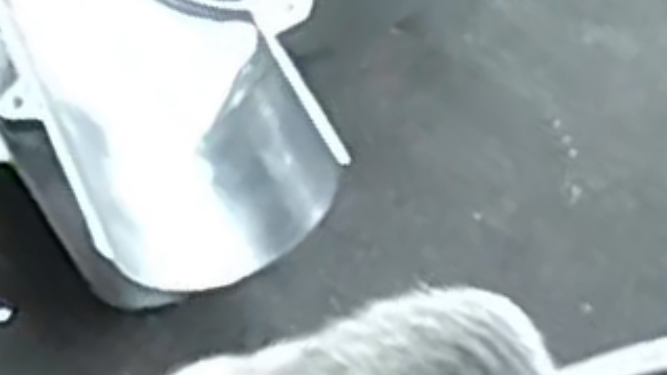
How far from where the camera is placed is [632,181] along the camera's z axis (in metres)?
0.415

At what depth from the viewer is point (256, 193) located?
364mm

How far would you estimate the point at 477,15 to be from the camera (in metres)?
0.451

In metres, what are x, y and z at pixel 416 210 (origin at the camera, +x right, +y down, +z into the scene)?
(0.023, 0.006, 0.413)

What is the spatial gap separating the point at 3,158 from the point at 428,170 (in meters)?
0.119

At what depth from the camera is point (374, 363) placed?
240 mm

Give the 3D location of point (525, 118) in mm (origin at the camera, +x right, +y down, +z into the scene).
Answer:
(54, -20, 429)

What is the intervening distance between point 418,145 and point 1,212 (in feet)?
0.390

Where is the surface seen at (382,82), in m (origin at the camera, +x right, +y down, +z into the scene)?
(0.014, -0.031, 0.437)

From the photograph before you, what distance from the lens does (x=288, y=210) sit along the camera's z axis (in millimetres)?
358

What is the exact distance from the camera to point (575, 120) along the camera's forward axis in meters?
0.428

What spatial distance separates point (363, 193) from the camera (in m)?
0.416

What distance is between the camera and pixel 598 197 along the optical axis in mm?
412

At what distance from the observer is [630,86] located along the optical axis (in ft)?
1.425
